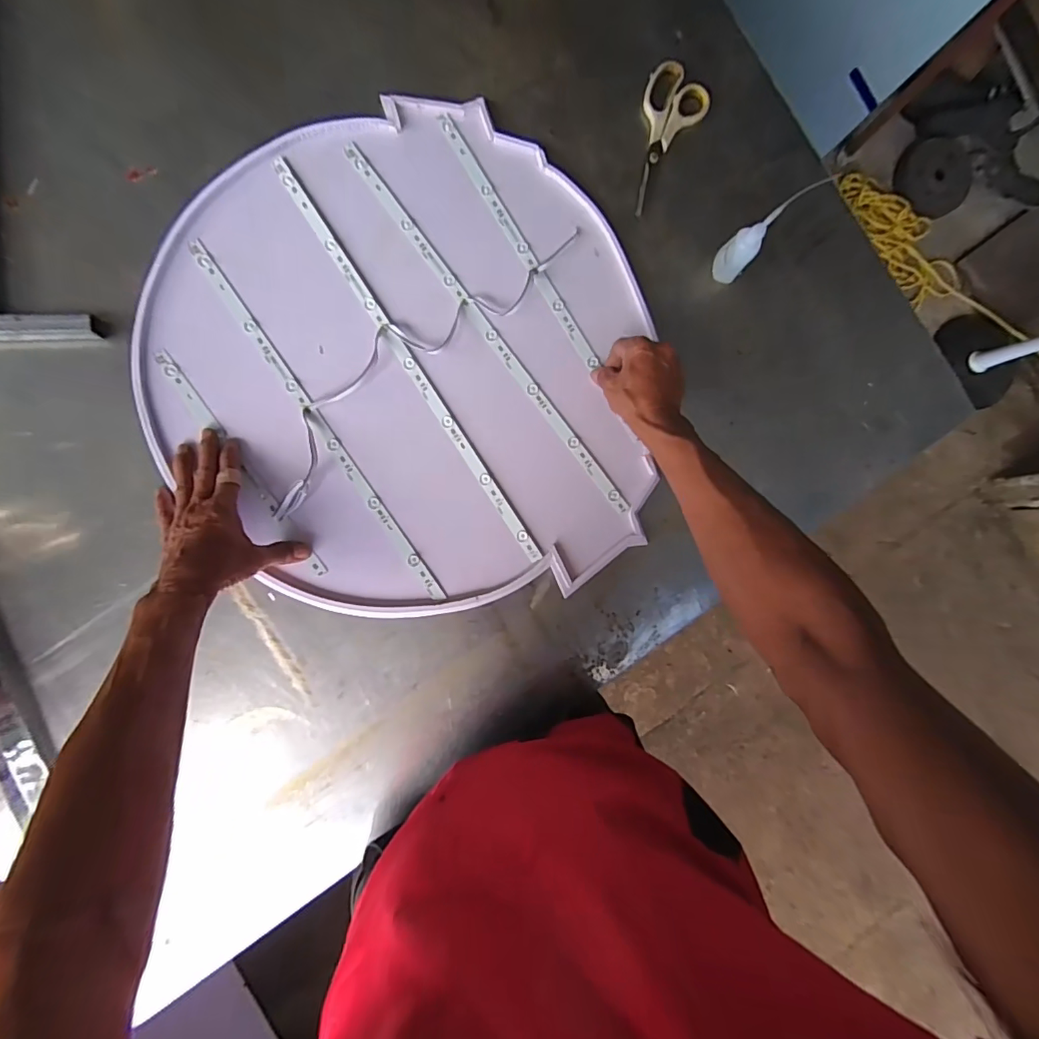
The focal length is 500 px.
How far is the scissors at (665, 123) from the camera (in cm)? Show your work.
Edge pixels: (710, 94), (635, 212)
True size across the view: about 16.8 cm
Apparent size = sqrt((710 - 635)^2 + (212 - 94)^2) = 140 px
Distance from the camera = focal length * true size / apparent size = 500 * 16.8 / 140 = 60.0 cm
